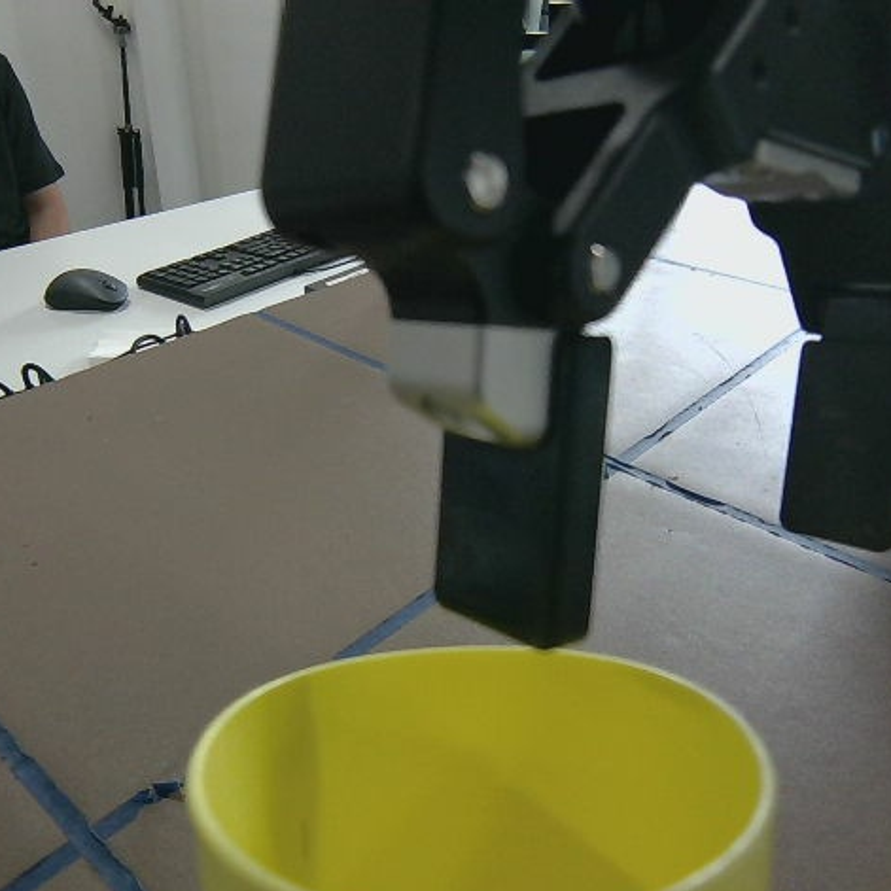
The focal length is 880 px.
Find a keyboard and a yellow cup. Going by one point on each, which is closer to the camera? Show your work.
Keyboard: pixel (218, 275), depth ≈ 116.0 cm
Yellow cup: pixel (473, 776), depth ≈ 14.9 cm
Compare the depths: 14.9 < 116.0
Closer: yellow cup
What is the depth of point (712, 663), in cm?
43.6
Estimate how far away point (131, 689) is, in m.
0.42
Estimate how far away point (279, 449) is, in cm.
62.1
